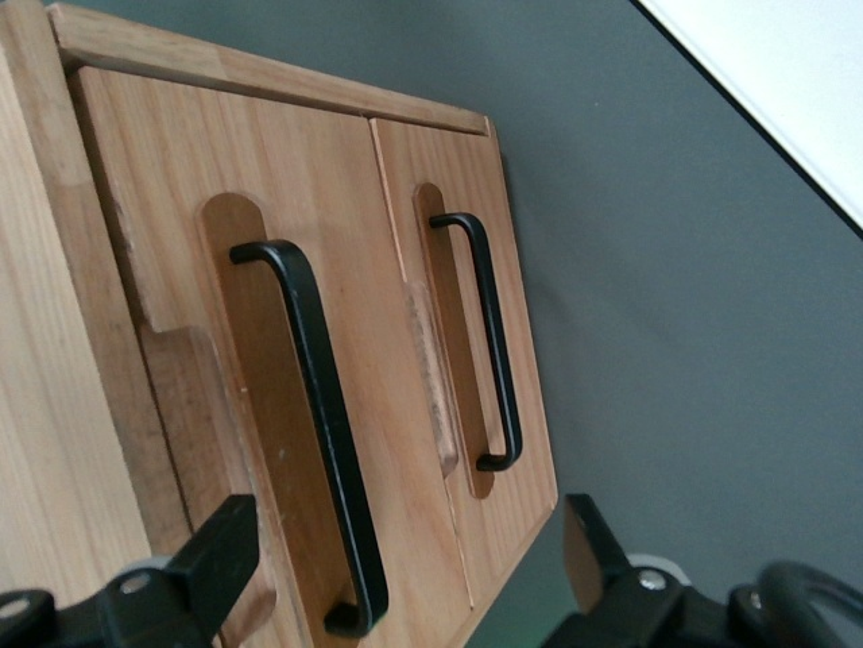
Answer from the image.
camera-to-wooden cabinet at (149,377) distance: 17.3 cm
